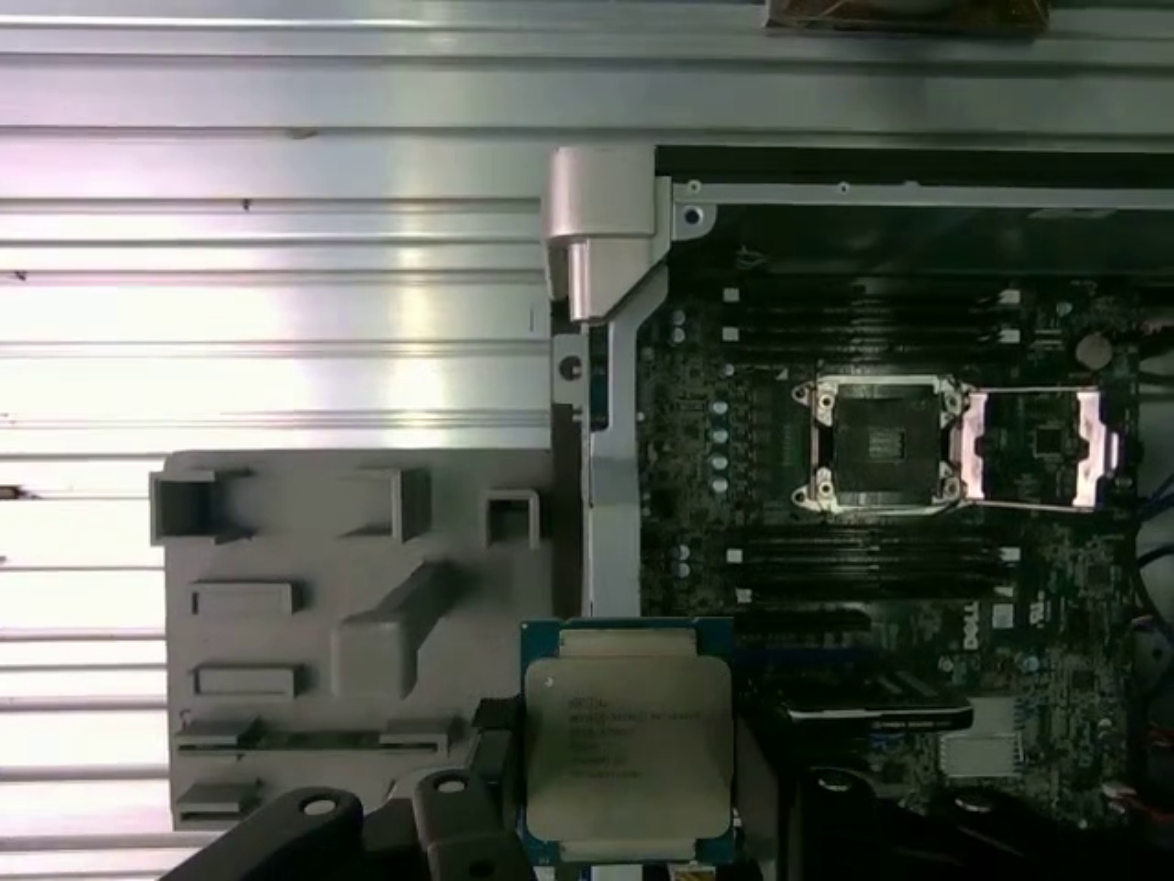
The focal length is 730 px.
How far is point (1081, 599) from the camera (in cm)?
40.0
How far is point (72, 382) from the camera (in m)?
0.400
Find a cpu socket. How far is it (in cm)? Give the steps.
Location: (883, 430)
Opposite edges: (812, 443), (959, 446)
Size in pixels = √((959 - 812)² + (446 - 443)²) = 147 px
Real size ≈ 8.0 cm
Depth = focal length · real size / size in pixels = 730 · 8.0 / 147 = 39.7 cm
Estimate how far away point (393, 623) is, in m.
0.266
